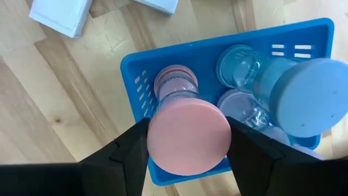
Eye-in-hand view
1. How far forward until the jaws are level with the blue bin at pixel [136, 71] in cm?
3.8
2. Range to the blue-capped hourglass at pixel [304, 98] in cm?
9.1
3. Determine the left-right offset of the blue-capped hourglass at pixel [304, 98] from the fingertips. Give it in cm.
right by 5.8
4. in gripper frame, up/down to the blue bin at pixel [136, 71] in cm?
up by 2.6
5. In the gripper's frame, where vertically is the blue-capped hourglass at pixel [304, 98] compared with the gripper's line of pointing in cm?
up by 2.3
